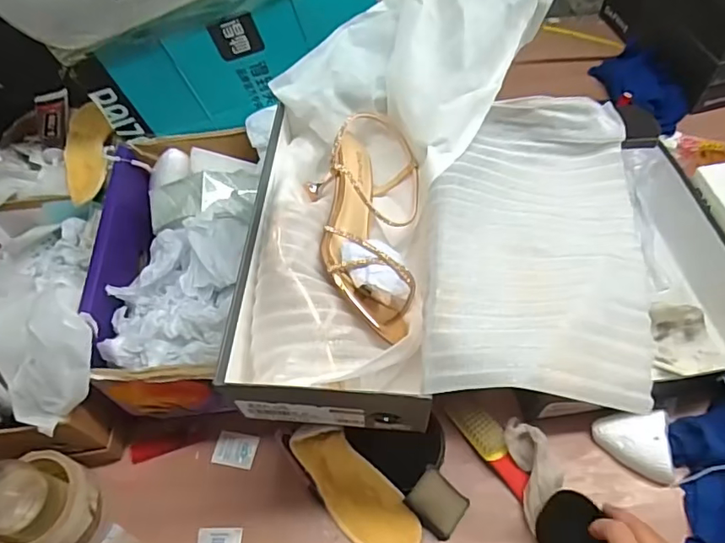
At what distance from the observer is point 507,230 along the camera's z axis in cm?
42.9

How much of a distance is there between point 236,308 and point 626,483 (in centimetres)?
43.1

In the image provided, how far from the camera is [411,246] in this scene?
20.18 inches

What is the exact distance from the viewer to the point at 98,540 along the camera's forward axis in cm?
54.4

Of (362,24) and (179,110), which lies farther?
(179,110)

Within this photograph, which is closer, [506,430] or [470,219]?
[470,219]

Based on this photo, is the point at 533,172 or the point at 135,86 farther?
the point at 135,86

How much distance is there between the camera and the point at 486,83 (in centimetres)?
46.5

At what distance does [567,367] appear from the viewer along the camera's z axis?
0.36m

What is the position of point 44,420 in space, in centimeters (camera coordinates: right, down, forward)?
(-29.5, 13.8, 50.0)

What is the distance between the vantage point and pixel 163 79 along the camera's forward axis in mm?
604

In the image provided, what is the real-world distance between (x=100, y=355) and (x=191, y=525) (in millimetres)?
199

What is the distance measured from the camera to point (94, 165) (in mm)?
683

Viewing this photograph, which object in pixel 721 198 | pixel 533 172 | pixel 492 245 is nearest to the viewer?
pixel 492 245

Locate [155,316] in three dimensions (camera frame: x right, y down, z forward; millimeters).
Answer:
(-194, 42, 507)

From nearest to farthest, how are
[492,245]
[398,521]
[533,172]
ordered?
[492,245] → [533,172] → [398,521]

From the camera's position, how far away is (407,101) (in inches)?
18.65

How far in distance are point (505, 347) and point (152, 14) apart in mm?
459

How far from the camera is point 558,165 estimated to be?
18.97 inches

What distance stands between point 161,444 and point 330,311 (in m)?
0.30

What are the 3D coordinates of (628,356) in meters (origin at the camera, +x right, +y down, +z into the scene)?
(0.188, 0.060, 0.380)

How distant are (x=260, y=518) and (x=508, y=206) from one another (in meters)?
0.40

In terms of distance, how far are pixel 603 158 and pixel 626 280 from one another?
0.13 m
